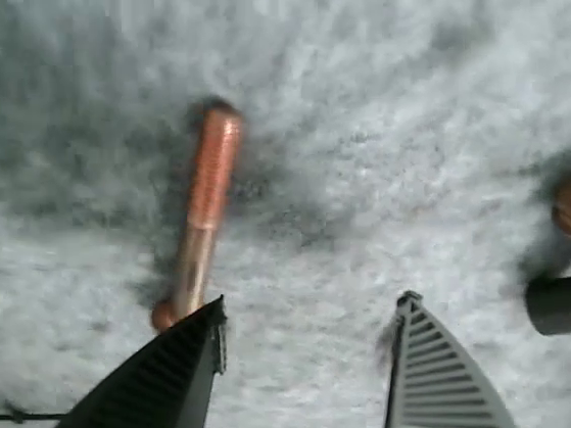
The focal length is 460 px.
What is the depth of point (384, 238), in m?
0.138
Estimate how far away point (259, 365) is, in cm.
17.5
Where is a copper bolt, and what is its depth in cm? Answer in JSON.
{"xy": [566, 203], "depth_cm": 12.2}
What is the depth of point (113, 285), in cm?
14.8
